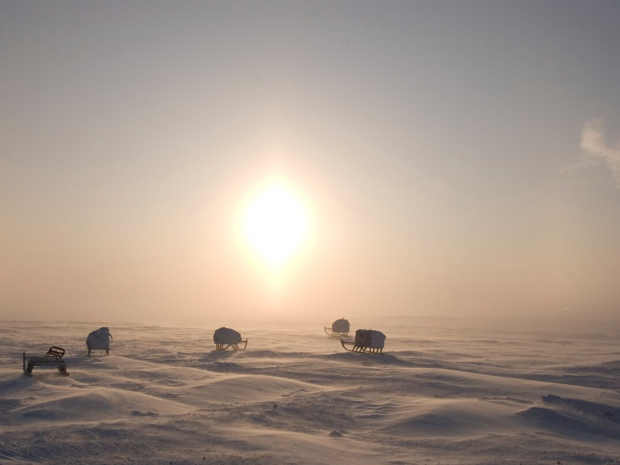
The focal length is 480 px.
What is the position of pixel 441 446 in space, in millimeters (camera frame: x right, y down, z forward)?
(3780, 6156, 13708)

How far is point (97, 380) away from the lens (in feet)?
73.5

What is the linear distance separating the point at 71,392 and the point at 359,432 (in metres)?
11.3

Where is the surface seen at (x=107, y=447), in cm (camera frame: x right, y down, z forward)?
(-532, 567, 1245)

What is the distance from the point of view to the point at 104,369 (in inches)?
1026

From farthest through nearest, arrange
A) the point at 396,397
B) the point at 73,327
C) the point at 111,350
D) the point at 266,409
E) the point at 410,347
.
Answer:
1. the point at 73,327
2. the point at 410,347
3. the point at 111,350
4. the point at 396,397
5. the point at 266,409

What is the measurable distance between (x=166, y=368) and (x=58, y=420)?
478 inches

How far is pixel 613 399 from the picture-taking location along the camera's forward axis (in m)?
21.3

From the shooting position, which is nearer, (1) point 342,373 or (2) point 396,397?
(2) point 396,397

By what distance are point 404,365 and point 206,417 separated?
18979 millimetres

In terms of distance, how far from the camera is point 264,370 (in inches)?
1095

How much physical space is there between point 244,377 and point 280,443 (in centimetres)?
1018

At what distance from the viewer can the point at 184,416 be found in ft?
52.7

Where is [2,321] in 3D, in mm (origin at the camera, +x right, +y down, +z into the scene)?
(-51036, 14789, 78238)

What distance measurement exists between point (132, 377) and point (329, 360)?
13.9 meters

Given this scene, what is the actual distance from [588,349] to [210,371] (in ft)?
137

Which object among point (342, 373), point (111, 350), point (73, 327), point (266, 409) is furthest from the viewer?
point (73, 327)

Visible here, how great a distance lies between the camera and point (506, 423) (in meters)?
16.5

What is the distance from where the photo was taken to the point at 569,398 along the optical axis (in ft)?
67.2

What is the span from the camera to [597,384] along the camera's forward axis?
26.4 meters

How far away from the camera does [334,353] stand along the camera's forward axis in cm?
3573

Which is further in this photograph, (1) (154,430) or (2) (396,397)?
(2) (396,397)

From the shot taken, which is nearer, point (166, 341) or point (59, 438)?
point (59, 438)
